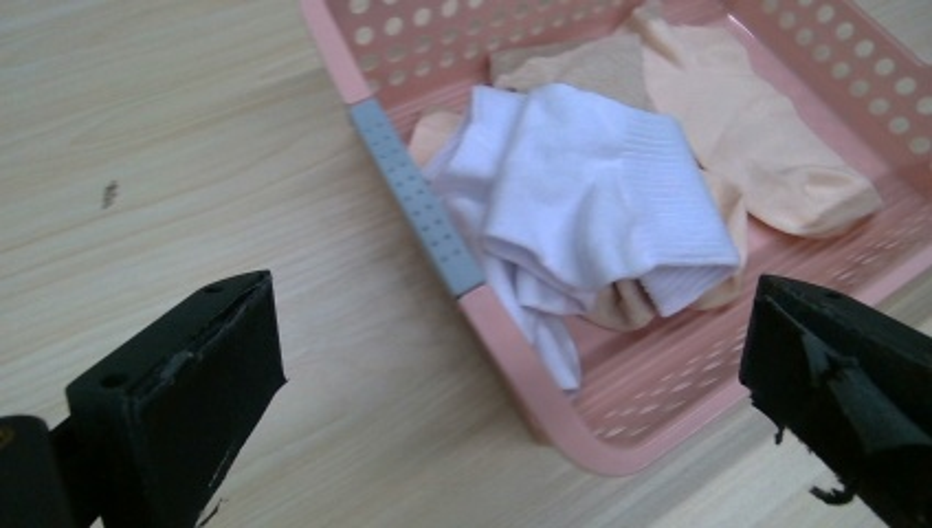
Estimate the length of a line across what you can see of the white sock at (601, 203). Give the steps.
Physical size ≈ 10.5 cm
Opposite edges: (498, 169), (734, 248)
Apparent size = √((734 − 498)² + (248 − 169)²) = 249 px
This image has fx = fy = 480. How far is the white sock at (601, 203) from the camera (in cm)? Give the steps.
Depth = focal length × physical size ÷ apparent size = 480 × 10.5 ÷ 249 = 20.2 cm
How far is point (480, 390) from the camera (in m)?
0.21
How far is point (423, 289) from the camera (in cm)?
23.1
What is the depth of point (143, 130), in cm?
25.2
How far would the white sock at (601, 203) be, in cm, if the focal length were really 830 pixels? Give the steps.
Depth = focal length × physical size ÷ apparent size = 830 × 10.5 ÷ 249 = 35.0 cm
